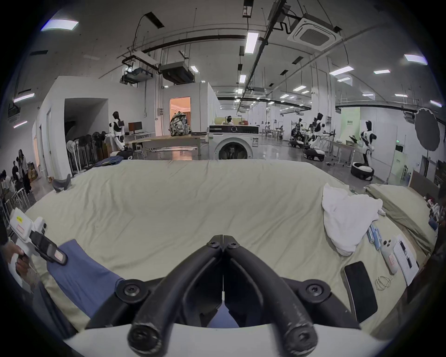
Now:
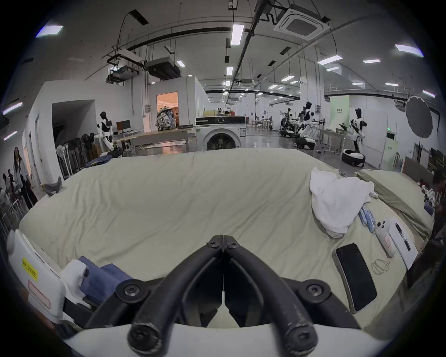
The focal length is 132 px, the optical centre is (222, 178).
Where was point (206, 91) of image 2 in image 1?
[218, 98]
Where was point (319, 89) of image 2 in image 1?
[330, 100]
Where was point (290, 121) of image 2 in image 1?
[300, 132]
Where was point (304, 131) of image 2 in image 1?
[314, 142]
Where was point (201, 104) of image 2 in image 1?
[213, 110]
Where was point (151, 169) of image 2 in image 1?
[164, 176]
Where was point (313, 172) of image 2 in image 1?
[325, 188]
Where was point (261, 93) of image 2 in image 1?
[273, 102]
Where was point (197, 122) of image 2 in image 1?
[210, 129]
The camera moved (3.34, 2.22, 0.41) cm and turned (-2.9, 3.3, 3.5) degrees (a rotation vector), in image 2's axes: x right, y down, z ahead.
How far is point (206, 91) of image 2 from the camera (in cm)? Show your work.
Same point in image 1: (218, 98)
Lens distortion: too large to triangulate
Estimated depth ≈ 657.6 cm
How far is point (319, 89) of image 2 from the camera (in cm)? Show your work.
Same point in image 1: (330, 100)
Lens distortion: too large to triangulate
Estimated depth ≈ 425.8 cm
